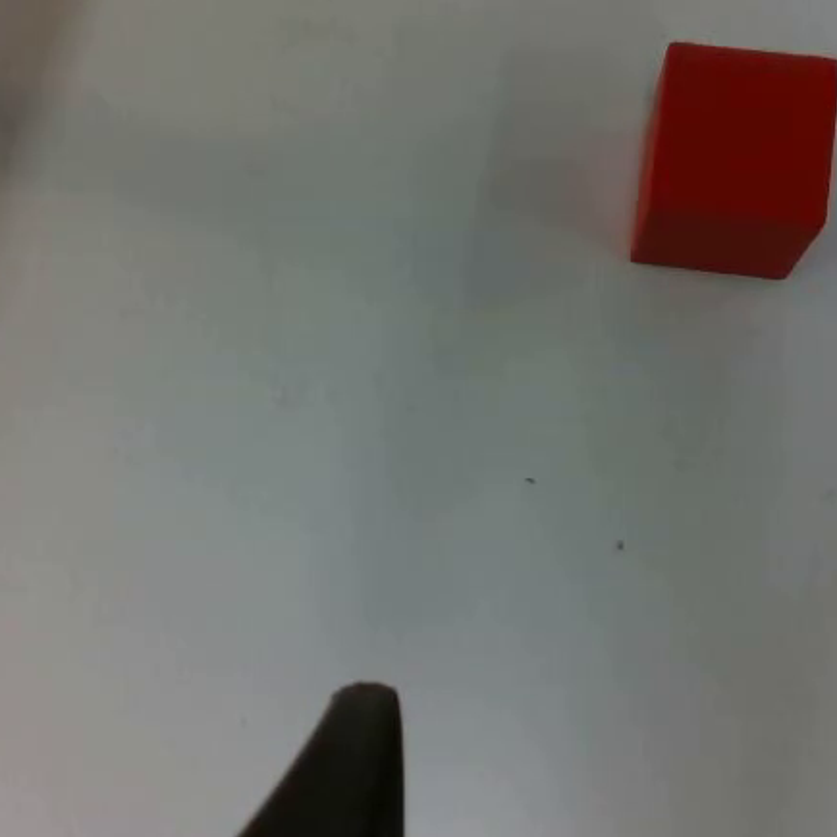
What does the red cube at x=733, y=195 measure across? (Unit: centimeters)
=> 5.1 cm
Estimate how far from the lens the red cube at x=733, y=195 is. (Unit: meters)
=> 0.331 m
